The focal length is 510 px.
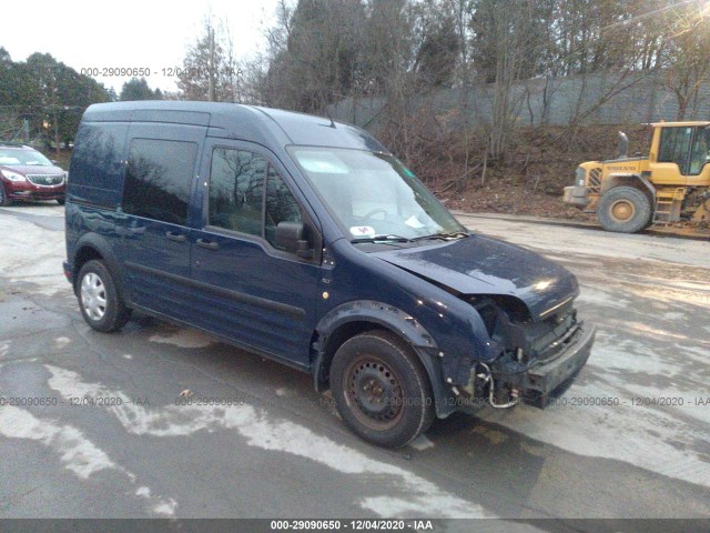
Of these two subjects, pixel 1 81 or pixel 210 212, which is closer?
pixel 210 212

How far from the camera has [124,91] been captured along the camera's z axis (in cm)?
6181

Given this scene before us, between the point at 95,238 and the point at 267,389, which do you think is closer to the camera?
the point at 267,389

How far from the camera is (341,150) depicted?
422 centimetres

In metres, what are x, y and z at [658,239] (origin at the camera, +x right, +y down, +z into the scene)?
(7.79, -0.70, 13.16)

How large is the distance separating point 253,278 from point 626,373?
3.37m

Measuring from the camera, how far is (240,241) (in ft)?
12.8

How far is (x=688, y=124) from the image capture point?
1302cm

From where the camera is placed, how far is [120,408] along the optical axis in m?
3.85

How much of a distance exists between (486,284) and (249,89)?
28081 mm

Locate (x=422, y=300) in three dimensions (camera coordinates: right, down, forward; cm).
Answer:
(40, 20, 304)

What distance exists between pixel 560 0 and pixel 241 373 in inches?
823

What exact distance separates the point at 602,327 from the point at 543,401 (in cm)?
318

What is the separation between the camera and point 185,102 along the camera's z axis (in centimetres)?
452

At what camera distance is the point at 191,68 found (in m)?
30.0

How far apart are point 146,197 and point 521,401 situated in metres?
3.60

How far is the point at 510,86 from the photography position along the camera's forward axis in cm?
2111

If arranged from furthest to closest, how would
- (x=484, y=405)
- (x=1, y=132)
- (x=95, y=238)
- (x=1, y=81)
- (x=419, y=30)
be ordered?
(x=1, y=81), (x=1, y=132), (x=419, y=30), (x=95, y=238), (x=484, y=405)

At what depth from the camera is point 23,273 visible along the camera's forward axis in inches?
311

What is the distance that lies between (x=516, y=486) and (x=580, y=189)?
1393cm

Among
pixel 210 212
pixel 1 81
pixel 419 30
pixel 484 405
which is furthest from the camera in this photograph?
pixel 1 81

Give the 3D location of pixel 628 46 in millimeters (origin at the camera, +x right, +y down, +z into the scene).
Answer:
(9951, -8013, 18656)

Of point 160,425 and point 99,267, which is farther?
point 99,267
